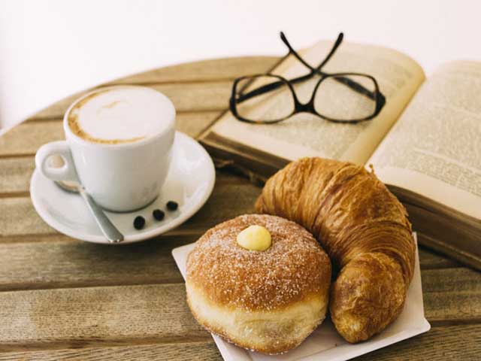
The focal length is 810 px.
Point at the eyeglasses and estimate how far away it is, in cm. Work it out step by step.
Location: (322, 98)
Edge pixels: (231, 96), (381, 93)
Apparent size = sqrt((381 - 231)^2 + (96 - 93)^2) = 150 px
True size ≈ 13.9 cm
Distance = focal length * true size / apparent size = 810 * 13.9 / 150 = 75.1 cm
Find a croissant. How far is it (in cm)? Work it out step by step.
Location: (350, 238)
Edge pixels: (305, 158), (394, 319)
Apparent size = sqrt((394 - 305)^2 + (319 - 158)^2) = 184 px
True size ≈ 12.5 cm
Distance = focal length * true size / apparent size = 810 * 12.5 / 184 = 55.0 cm
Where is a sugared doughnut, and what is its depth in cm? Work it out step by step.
Location: (259, 283)
Edge pixels: (187, 264), (327, 301)
Apparent size = sqrt((327 - 187)^2 + (301 - 264)^2) = 145 px
True size ≈ 9.3 cm
Distance = focal length * true size / apparent size = 810 * 9.3 / 145 = 52.0 cm
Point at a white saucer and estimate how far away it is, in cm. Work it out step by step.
Location: (176, 189)
Edge pixels: (43, 219), (215, 178)
Apparent size = sqrt((215 - 43)^2 + (219 - 178)^2) = 177 px
True size ≈ 14.0 cm
Distance = focal length * true size / apparent size = 810 * 14.0 / 177 = 64.1 cm
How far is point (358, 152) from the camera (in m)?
0.665
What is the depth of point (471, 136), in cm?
65.0
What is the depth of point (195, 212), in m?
0.626
